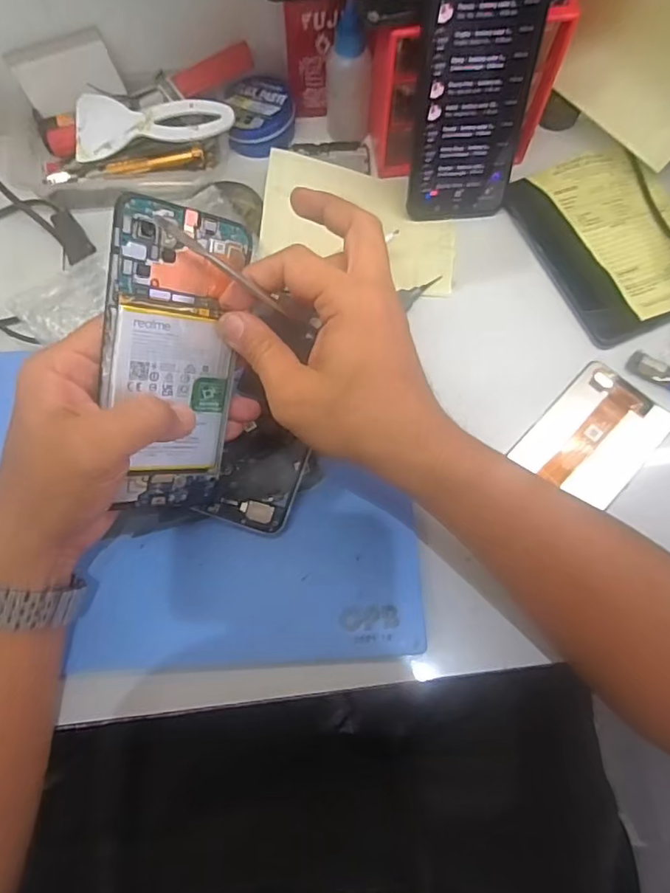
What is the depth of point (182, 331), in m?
0.292
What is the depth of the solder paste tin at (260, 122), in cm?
46.2
